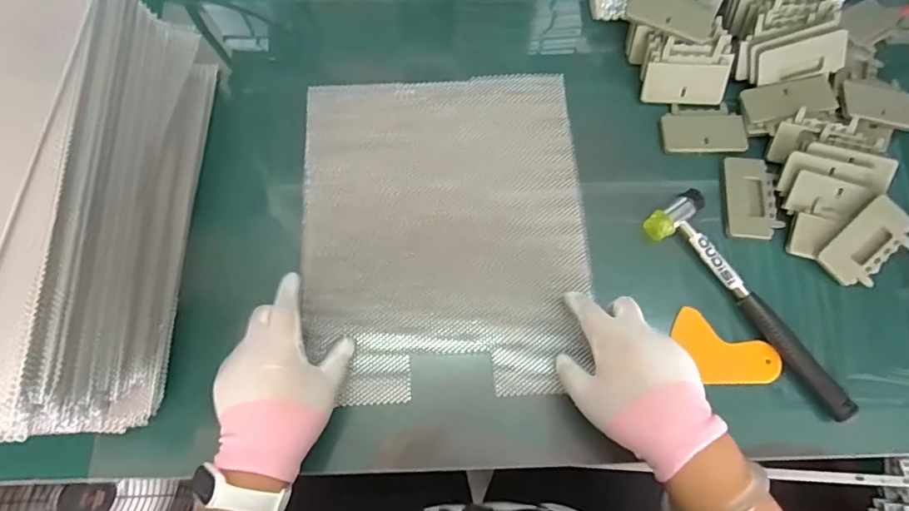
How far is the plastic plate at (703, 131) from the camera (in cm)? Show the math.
Edges: (659, 130), (745, 127)
True span ~ 9.0 cm
Span in the image = sqrt((745 - 659)**2 + (130 - 127)**2) = 86 px
Focal length ~ 520 px
Depth = focal length * true span / span in the image = 520 * 9.0 / 86 = 54.4 cm
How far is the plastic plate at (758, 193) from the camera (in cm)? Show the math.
Edges: (753, 158), (753, 239)
True span ~ 8.3 cm
Span in the image = 239 - 158 = 81 px
Depth = focal length * true span / span in the image = 520 * 8.3 / 81 = 53.3 cm
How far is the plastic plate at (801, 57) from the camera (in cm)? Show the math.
Edges: (757, 65), (846, 49)
True span ~ 9.5 cm
Span in the image = sqrt((846 - 757)**2 + (65 - 49)**2) = 90 px
Depth = focal length * true span / span in the image = 520 * 9.5 / 90 = 54.9 cm
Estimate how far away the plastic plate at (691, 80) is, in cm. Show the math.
Edges: (641, 80), (727, 80)
True span ~ 9.1 cm
Span in the image = 727 - 641 = 86 px
Depth = focal length * true span / span in the image = 520 * 9.1 / 86 = 55.0 cm
